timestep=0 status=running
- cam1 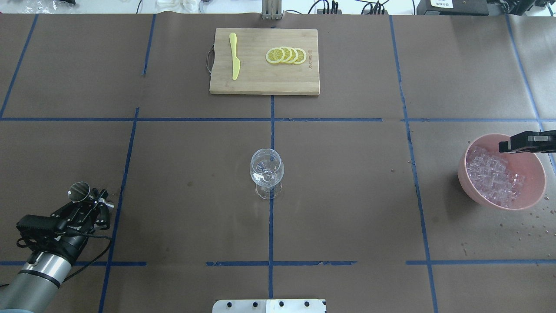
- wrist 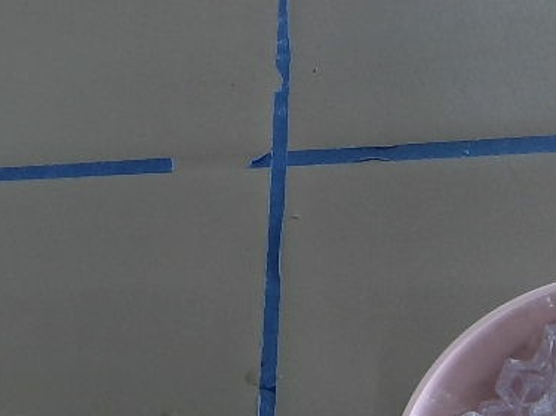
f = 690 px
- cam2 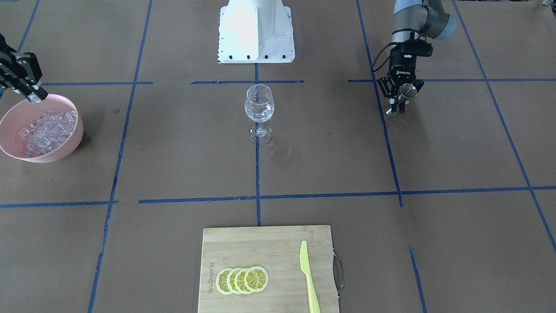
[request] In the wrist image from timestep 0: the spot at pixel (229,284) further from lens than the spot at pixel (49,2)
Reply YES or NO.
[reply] NO
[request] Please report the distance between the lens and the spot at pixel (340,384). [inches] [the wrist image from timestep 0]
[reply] 15.2 in
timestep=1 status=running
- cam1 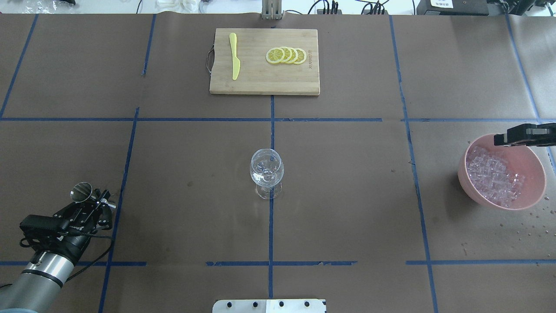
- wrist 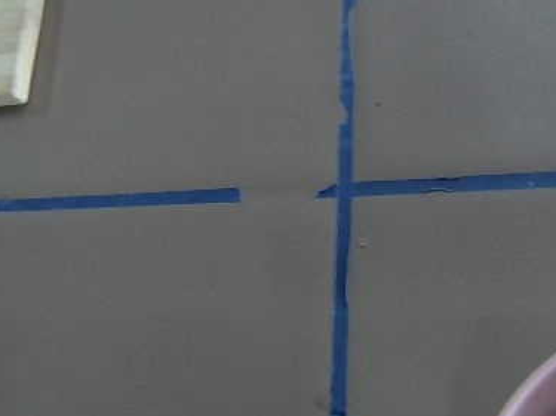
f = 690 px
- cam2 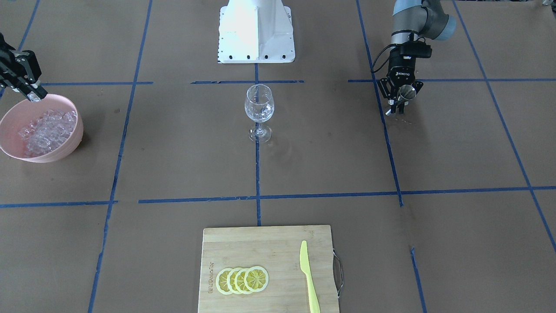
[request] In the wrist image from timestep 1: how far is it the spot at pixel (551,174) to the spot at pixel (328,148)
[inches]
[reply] 5.5 in
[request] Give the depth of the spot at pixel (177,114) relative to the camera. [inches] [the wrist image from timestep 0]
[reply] 18.1 in
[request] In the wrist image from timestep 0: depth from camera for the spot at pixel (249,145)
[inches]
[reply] 17.3 in
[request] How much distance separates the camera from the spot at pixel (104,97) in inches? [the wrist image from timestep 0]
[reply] 18.9 in
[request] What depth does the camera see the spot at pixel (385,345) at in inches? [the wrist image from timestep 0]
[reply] 15.1 in
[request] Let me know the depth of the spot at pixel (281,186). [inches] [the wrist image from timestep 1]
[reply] 18.1 in
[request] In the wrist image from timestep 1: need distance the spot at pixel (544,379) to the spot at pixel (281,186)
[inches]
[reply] 8.6 in
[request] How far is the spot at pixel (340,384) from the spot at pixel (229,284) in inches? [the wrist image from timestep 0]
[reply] 3.6 in
